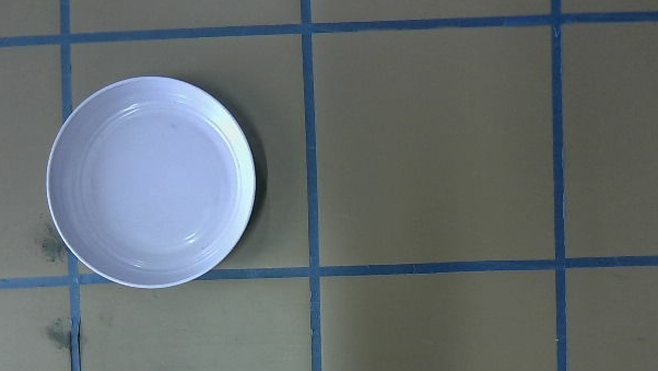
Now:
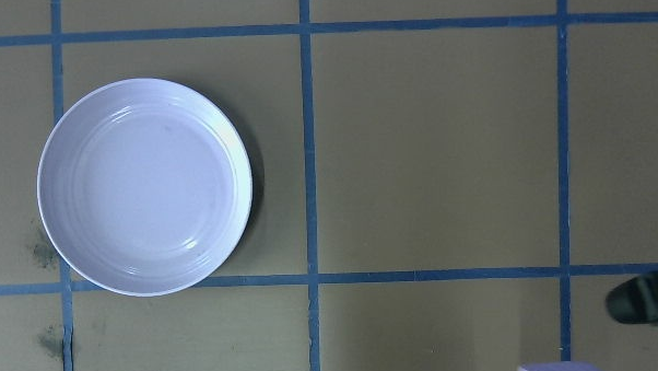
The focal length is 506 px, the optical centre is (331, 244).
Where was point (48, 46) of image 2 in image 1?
[57, 46]
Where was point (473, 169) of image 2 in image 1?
[471, 164]
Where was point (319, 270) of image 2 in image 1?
[321, 263]
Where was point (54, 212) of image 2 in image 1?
[62, 207]
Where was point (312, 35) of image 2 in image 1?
[313, 35]
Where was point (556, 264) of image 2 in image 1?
[552, 257]
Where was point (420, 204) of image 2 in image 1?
[419, 198]
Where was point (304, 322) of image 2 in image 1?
[306, 314]
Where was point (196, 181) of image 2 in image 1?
[200, 176]
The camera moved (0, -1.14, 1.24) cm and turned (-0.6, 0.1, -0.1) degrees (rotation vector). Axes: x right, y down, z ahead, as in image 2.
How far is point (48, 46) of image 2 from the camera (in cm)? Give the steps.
Same point in image 1: (57, 46)
Lens distortion: small
Without the rotation = (57, 46) rotated by (0.6, -0.1, 0.1) degrees = (55, 39)
Shift in x = 55 - 48 = 7 px, too small to triangulate
Depth ~ 48.6 cm
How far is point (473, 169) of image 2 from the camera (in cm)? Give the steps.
Same point in image 1: (471, 164)
Lens distortion: small
Without the rotation = (471, 164) rotated by (0.6, -0.1, 0.1) degrees = (470, 159)
Shift in y = 159 - 169 = -10 px
Pixels from centre = 159 - 244 = -85 px
Depth = (focal length * move down - pixels from centre * move ahead) / shift = (506 * (-1.14) - (-85) * 1.24) / (-10) = (-576.84 - (-105.4)) / (-10) = -471.44 / (-10) = 47.1 cm
